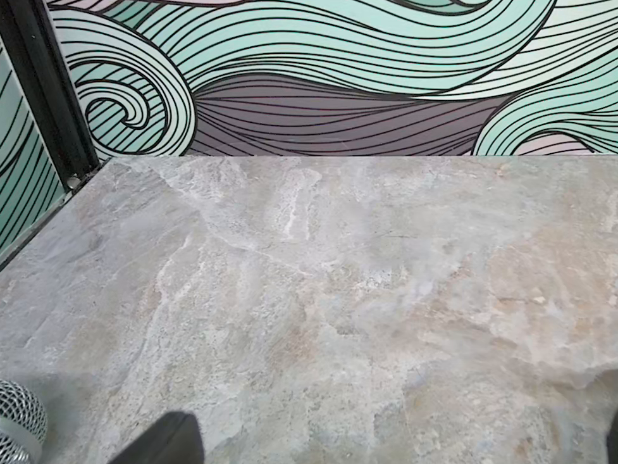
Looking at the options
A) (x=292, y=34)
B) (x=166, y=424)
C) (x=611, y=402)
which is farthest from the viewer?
(x=292, y=34)

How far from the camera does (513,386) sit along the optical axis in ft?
0.787

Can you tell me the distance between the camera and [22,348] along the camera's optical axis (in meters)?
0.309

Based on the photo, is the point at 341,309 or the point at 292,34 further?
the point at 292,34

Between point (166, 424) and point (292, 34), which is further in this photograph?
point (292, 34)

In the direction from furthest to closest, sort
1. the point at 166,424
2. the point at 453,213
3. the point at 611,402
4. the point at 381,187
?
the point at 381,187
the point at 453,213
the point at 611,402
the point at 166,424

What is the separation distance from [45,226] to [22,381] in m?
0.153

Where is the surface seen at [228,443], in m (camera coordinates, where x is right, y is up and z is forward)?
(-0.037, -0.100, 0.243)

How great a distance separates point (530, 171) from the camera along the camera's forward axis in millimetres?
416

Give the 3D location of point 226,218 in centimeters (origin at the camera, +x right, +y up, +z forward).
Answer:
(-6.7, 1.3, 39.6)

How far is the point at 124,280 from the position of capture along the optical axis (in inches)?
13.66

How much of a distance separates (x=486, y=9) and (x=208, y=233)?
34.5 cm

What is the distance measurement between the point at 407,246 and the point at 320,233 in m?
0.075

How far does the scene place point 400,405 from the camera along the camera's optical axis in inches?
9.57

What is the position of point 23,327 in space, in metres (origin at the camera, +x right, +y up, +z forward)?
(-0.173, -0.053, 0.322)

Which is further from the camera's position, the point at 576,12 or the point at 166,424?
the point at 576,12

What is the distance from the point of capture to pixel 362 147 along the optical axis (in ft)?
1.661

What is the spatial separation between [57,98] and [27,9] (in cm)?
7.8

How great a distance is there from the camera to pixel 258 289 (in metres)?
0.325

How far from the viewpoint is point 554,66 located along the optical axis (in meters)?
0.426

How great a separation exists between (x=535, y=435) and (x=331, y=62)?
0.376 metres

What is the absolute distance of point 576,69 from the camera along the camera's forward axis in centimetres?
42.5

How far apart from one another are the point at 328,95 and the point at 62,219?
10.48 inches
